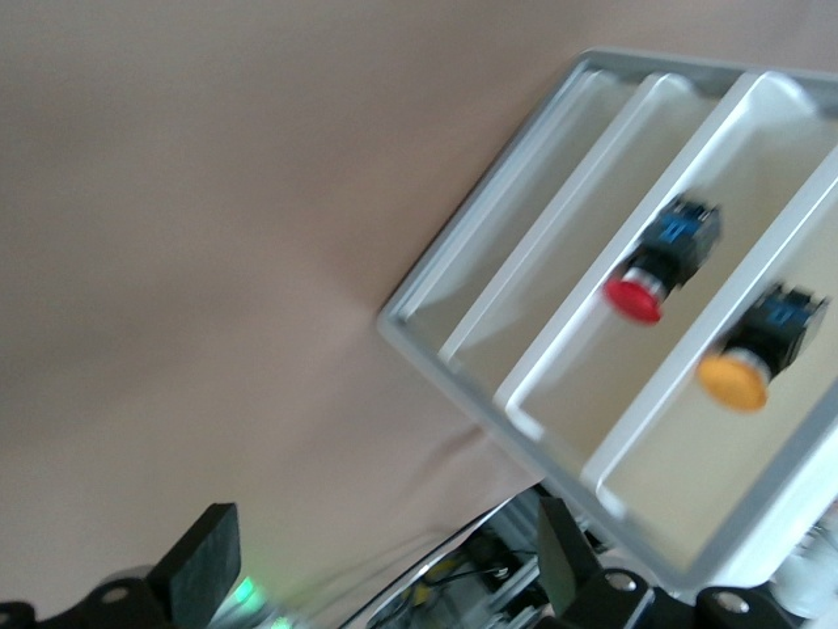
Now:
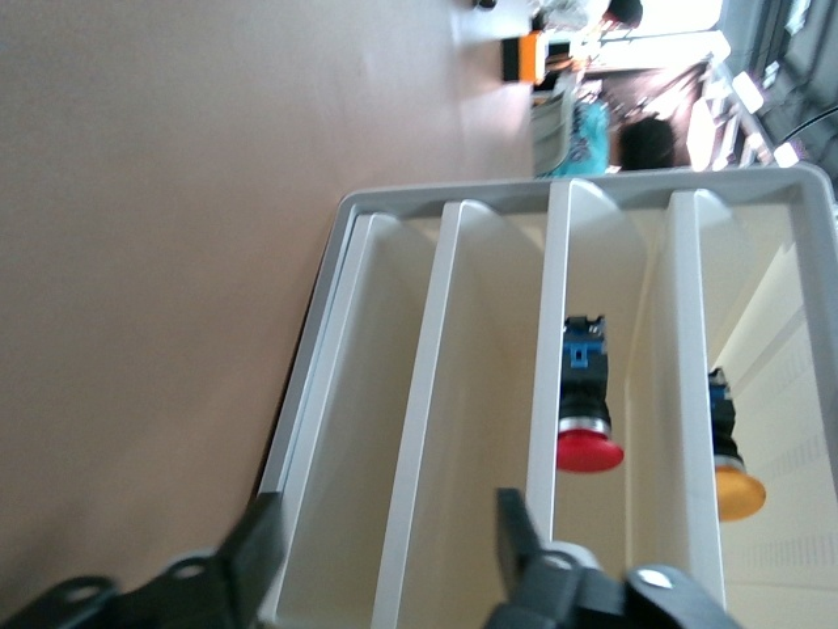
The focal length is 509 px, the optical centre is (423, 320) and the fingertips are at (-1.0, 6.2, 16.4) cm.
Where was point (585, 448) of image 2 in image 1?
[631, 299]
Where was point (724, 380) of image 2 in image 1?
[819, 312]
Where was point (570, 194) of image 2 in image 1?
[753, 87]
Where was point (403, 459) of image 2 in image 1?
[510, 258]
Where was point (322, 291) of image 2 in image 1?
[525, 129]
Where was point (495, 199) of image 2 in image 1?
[701, 79]
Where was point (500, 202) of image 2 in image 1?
[705, 83]
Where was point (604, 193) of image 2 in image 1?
[802, 94]
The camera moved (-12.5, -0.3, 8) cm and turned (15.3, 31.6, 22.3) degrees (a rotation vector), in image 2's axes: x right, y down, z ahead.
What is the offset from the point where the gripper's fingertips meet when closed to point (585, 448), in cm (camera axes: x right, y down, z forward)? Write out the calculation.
In image 1: (631, 299)
Lens distortion: small
With the camera's turn undone = (631, 299) rotated by (-15.3, -31.6, -22.3) degrees = (349, 414)
Shift in x = 349 - 585 = -236 px
Pixels from centre = 349 - 423 = -74 px
Depth = (focal length * move right - pixels from centre * move ahead) / shift = (509 * (-12.5) - (-74) * 8) / (-236) = (-6362.5 - (-592)) / (-236) = -5770.5 / (-236) = 24.5 cm
Right of the camera = (x - centre x) * depth / focal length = (585 - 423) * 24.5 / 509 = 7.8 cm
Down from the camera = (y - centre y) * depth / focal length = (448 - 320) * 24.5 / 509 = 6.2 cm
From the fingertips = (right, down, depth) - fingertips = (7.8, 6.2, 24.5) - (-1.0, 6.2, 16.4) = (8.8, 0.0, 8.1) cm
Is that point where the fingertips would close? no
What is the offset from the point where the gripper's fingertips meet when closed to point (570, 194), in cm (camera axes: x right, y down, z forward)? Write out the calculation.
In image 1: (753, 87)
Lens distortion: small
With the camera's turn undone = (753, 87) rotated by (-15.3, -31.6, -22.3) degrees = (365, 219)
Shift in x = 365 - 570 = -205 px
Pixels from centre = 365 - 423 = -58 px
Depth = (focal length * move right - pixels from centre * move ahead) / shift = (509 * (-12.5) - (-58) * 8) / (-205) = (-6362.5 - (-464)) / (-205) = -5898.5 / (-205) = 28.8 cm
Right of the camera = (x - centre x) * depth / focal length = (570 - 423) * 28.8 / 509 = 8.3 cm
Down from the camera = (y - centre y) * depth / focal length = (194 - 320) * 28.8 / 509 = -7.1 cm
From the fingertips = (right, down, depth) - fingertips = (8.3, -7.1, 28.8) - (-1.0, 6.2, 16.4) = (9.3, -13.3, 12.4) cm
Is that point where the fingertips would close? no
